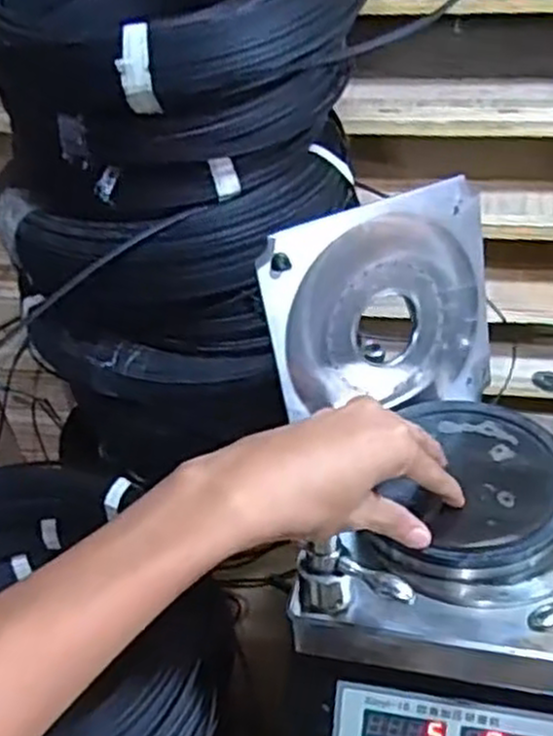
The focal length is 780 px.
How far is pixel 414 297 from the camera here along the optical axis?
1.810 feet

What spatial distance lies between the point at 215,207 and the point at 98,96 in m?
0.120

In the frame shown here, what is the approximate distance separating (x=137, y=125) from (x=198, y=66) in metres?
0.064

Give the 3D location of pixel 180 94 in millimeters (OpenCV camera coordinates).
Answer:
(-71, -204, 622)

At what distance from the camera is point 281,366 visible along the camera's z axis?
1.695 feet

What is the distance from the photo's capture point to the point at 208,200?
66.8 cm

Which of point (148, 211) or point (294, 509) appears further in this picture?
point (148, 211)

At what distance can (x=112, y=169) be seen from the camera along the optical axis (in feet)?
2.120

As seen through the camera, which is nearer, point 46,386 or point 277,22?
point 277,22

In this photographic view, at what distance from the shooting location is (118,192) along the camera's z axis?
65.2 cm

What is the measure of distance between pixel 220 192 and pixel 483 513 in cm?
35.0

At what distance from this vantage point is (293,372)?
20.58 inches

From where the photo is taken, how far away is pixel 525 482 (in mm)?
488

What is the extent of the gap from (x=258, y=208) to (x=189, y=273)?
8.3cm

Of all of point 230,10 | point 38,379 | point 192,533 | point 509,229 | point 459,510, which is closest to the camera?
point 192,533

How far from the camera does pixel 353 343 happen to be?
1.776 ft

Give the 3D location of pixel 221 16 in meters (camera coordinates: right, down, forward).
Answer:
(-0.039, -0.255, 0.606)

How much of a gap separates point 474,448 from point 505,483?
0.038m

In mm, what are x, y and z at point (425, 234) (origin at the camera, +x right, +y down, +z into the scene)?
(101, -89, 532)

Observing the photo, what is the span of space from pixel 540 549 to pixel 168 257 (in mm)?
396

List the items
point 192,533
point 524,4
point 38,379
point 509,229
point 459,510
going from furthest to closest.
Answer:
point 38,379
point 509,229
point 524,4
point 459,510
point 192,533

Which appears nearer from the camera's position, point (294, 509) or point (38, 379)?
point (294, 509)

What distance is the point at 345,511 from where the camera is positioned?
0.398m
